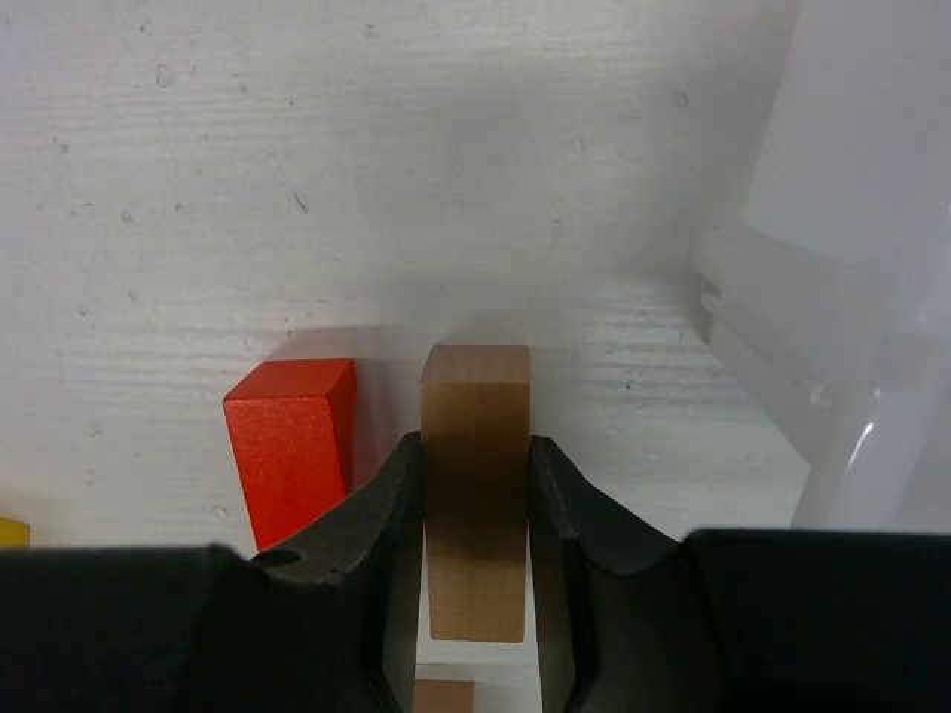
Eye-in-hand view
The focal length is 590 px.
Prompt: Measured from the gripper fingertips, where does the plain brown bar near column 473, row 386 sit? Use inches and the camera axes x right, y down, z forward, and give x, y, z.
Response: (-0.1, -0.5, -0.9)

